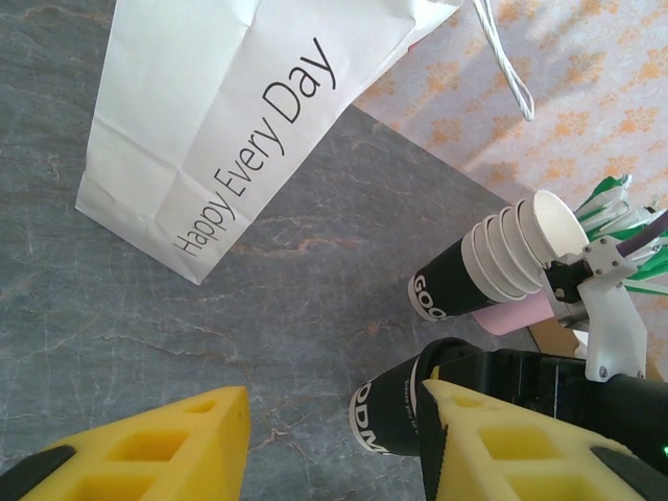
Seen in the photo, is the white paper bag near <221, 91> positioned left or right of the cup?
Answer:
left
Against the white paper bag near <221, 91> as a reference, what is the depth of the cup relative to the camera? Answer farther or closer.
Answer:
farther
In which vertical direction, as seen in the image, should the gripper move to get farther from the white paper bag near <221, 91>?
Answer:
down
